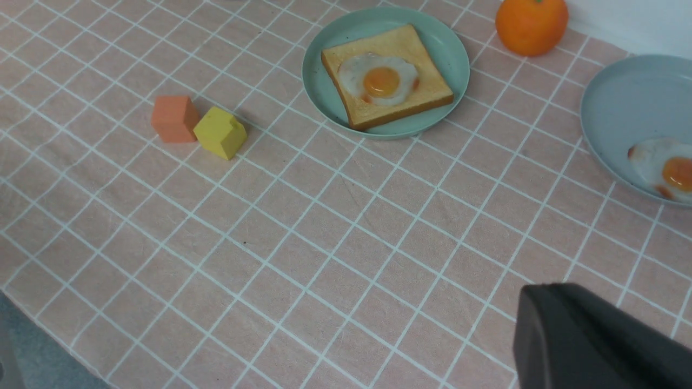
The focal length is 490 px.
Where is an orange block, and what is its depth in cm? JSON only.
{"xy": [174, 116], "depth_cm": 51.0}
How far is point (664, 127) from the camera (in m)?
0.519
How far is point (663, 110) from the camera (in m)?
0.529
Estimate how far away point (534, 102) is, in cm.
54.5
